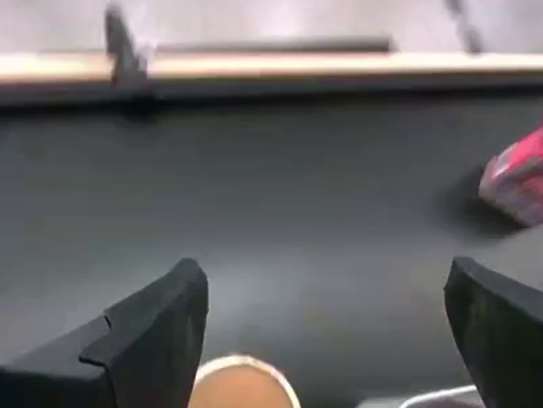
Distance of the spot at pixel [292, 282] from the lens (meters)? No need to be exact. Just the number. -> 0.32
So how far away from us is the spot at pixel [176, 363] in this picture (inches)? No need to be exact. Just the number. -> 3
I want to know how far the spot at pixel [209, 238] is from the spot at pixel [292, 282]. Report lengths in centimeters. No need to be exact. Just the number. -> 7
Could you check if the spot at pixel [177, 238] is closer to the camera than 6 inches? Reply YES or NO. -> NO
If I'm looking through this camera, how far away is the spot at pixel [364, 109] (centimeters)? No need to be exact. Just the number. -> 39
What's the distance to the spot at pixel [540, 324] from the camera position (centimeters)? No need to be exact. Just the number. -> 7
